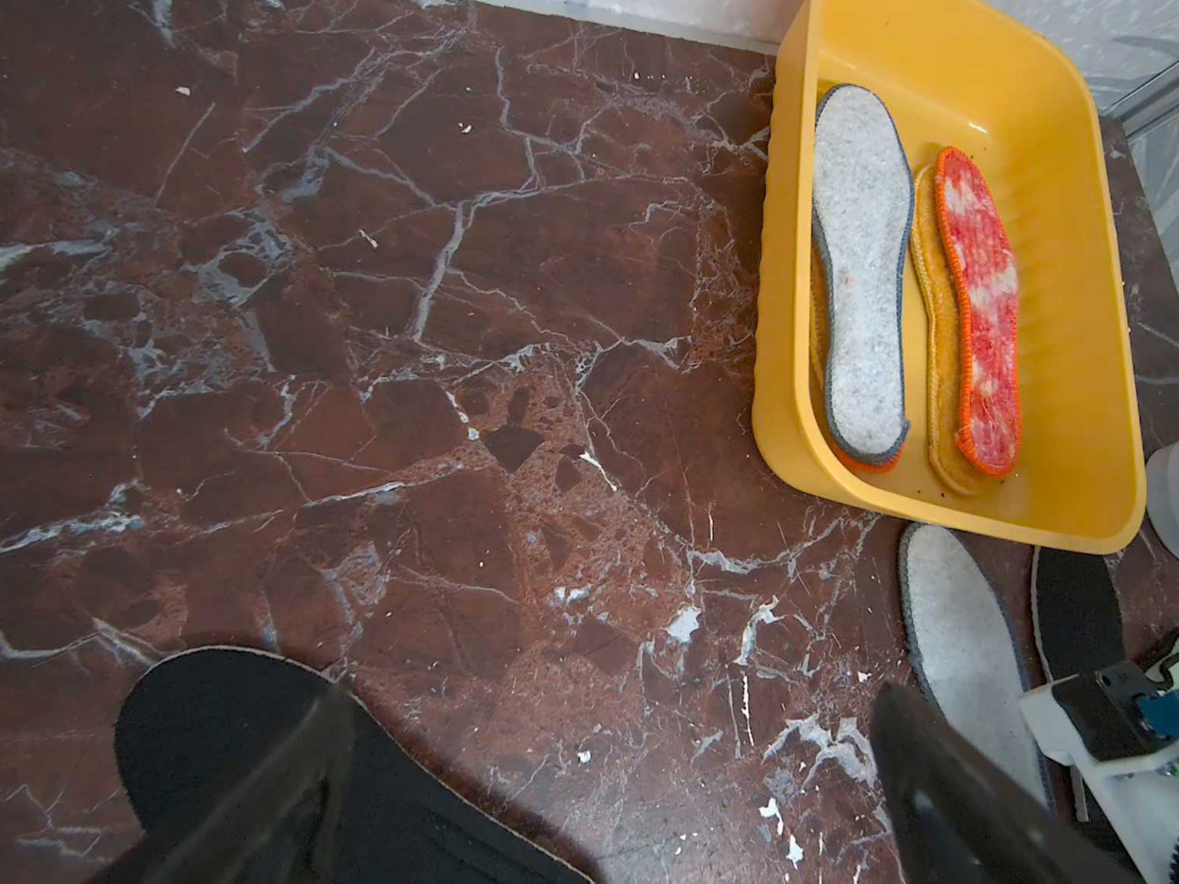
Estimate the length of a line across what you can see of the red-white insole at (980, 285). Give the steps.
Physical size: about 24.3 cm
Edges: (970, 158), (997, 476)
Apparent size = sqrt((997 - 970)^2 + (476 - 158)^2) = 319 px
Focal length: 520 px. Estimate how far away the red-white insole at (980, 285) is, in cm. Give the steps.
Distance from the camera = focal length * physical size / apparent size = 520 * 24.3 / 319 = 39.6 cm
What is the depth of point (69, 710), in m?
0.20
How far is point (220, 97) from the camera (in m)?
0.27
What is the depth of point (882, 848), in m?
0.29
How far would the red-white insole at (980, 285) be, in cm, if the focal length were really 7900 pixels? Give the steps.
Distance from the camera = focal length * physical size / apparent size = 7900 * 24.3 / 319 = 601.8 cm
